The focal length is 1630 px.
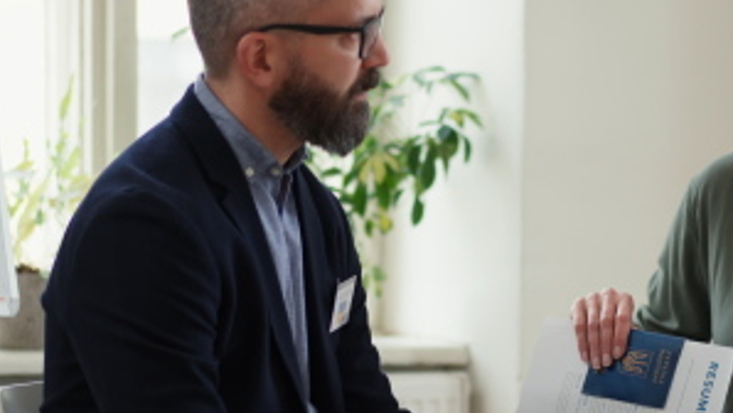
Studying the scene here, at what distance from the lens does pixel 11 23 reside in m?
3.58

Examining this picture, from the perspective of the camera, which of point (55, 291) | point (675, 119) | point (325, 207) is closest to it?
point (55, 291)

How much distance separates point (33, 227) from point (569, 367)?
59.2 inches

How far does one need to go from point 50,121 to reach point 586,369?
180 cm

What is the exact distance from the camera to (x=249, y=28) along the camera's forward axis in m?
1.98

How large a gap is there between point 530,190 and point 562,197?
0.07 metres

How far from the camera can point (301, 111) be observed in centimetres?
198

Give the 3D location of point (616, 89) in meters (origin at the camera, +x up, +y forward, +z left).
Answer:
(0.24, 3.27, -0.50)

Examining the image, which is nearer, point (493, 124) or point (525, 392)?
point (525, 392)

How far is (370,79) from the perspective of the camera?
2.05 m

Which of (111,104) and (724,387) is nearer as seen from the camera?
(724,387)

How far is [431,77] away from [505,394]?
757mm

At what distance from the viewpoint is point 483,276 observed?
3371mm

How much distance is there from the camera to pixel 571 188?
3248 millimetres

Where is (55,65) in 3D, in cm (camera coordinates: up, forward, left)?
(30, 359, 67)

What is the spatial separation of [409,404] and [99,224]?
1.69 metres

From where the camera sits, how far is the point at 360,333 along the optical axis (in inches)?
85.8

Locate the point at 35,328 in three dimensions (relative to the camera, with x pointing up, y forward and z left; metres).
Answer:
(-0.24, 3.23, 0.64)

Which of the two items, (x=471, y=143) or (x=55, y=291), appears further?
(x=471, y=143)

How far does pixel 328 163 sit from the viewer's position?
357cm

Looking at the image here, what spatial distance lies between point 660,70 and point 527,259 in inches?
18.9

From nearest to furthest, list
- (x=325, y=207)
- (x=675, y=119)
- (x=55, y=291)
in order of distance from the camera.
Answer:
(x=55, y=291), (x=325, y=207), (x=675, y=119)

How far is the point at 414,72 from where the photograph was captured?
11.9 feet
